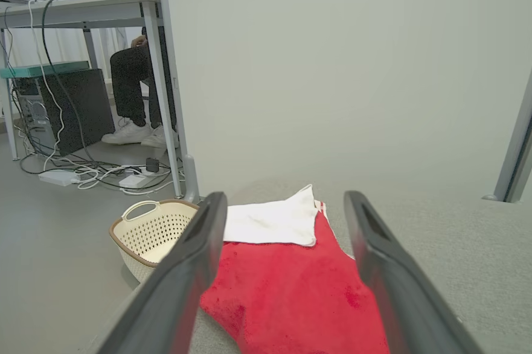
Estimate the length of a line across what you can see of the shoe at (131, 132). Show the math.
Actual size ≈ 33.5 cm
Edges: (103, 135), (151, 130)
Size in the image = √((151 − 103)² + (135 − 130)²) = 48 px
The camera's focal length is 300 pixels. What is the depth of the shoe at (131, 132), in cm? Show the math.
Depth = focal length × actual size ÷ size in the image = 300 × 33.5 ÷ 48 = 209.4 cm
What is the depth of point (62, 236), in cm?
106.7
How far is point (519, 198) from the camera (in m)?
0.765
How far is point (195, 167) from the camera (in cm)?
109.3
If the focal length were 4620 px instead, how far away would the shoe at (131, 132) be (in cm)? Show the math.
Depth = focal length × actual size ÷ size in the image = 4620 × 33.5 ÷ 48 = 3224.4 cm
